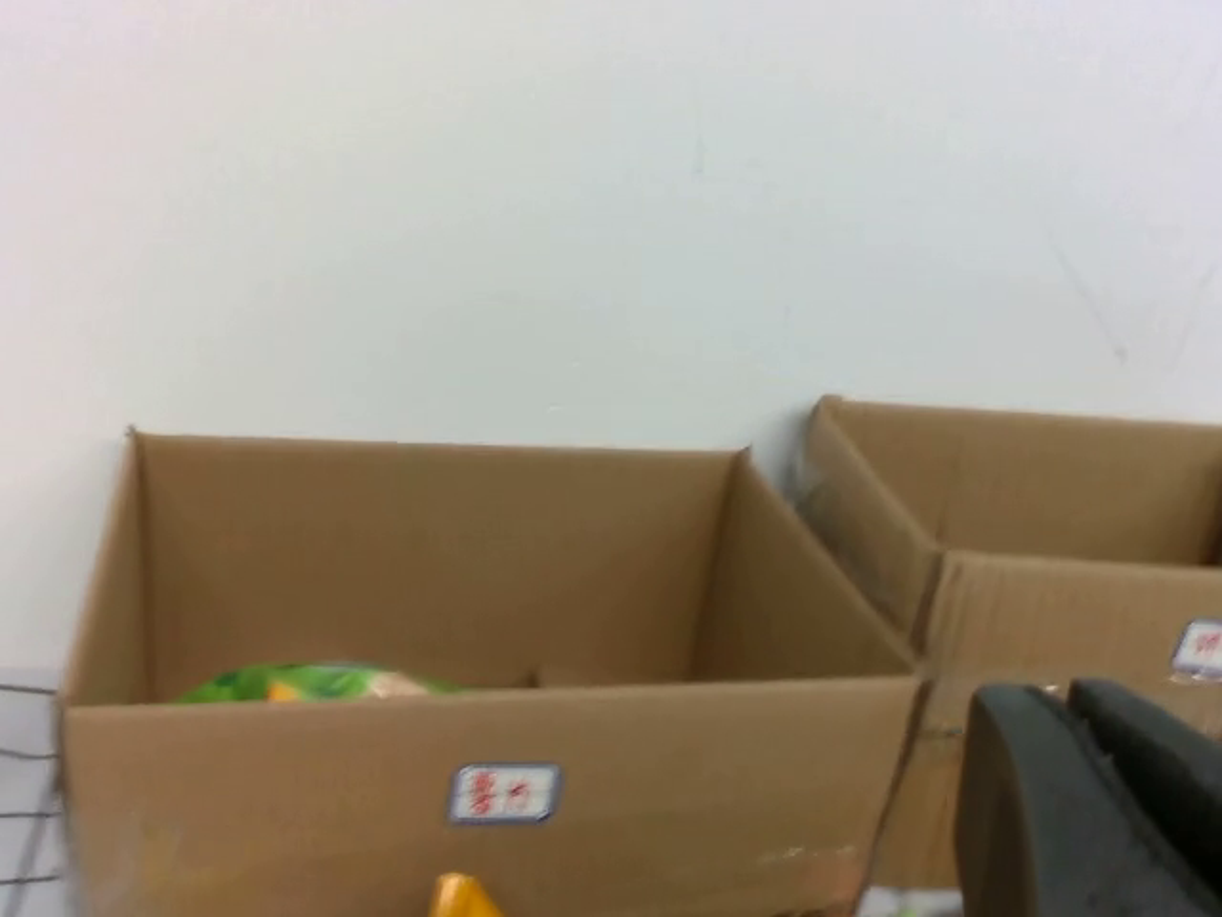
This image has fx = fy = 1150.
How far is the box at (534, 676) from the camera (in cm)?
42.0
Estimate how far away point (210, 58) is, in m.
0.498
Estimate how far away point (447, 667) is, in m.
0.634
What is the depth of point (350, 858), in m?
0.408
